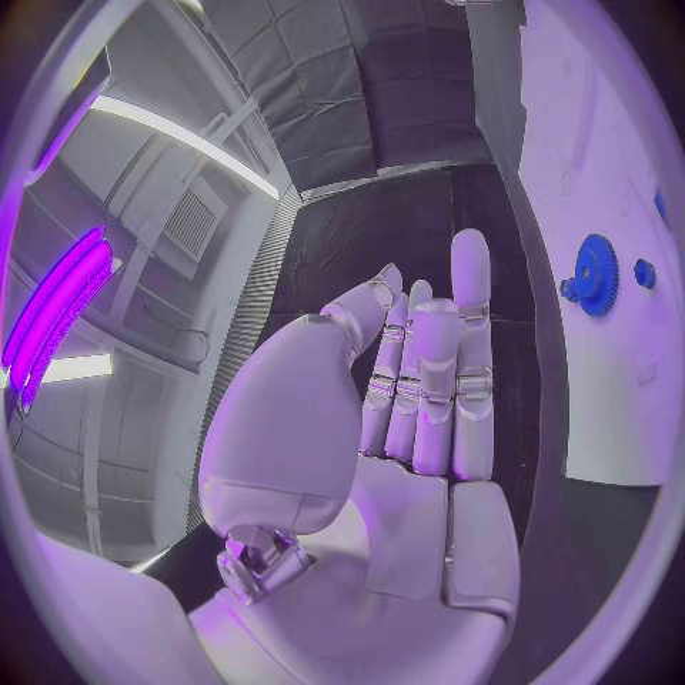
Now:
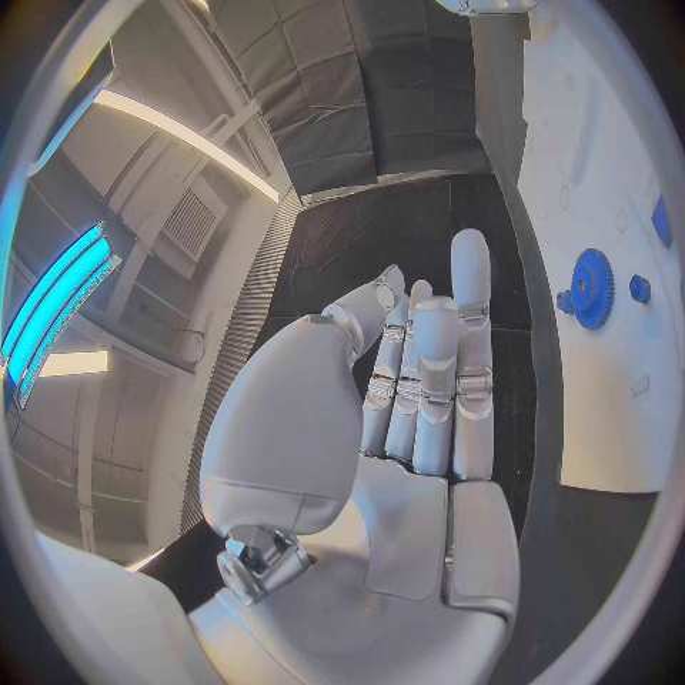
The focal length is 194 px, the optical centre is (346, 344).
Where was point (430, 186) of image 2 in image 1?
[430, 177]
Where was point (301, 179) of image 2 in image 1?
[301, 175]
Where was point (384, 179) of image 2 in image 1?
[384, 172]
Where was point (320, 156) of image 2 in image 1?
[319, 151]
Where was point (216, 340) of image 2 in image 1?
[219, 339]
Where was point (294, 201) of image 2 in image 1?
[294, 198]
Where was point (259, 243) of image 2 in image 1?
[259, 241]
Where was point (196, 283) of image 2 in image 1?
[198, 283]
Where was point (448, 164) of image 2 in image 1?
[448, 155]
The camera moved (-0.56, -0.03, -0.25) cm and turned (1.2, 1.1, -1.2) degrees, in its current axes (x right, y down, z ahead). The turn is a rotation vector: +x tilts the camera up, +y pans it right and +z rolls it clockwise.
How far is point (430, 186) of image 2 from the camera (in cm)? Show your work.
Same point in image 1: (430, 177)
Lens distortion: too large to triangulate
Depth by eye ≈ 95.0 cm
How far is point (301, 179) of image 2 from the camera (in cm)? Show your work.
Same point in image 1: (301, 175)
Lens distortion: too large to triangulate
Depth by eye ≈ 112.8 cm
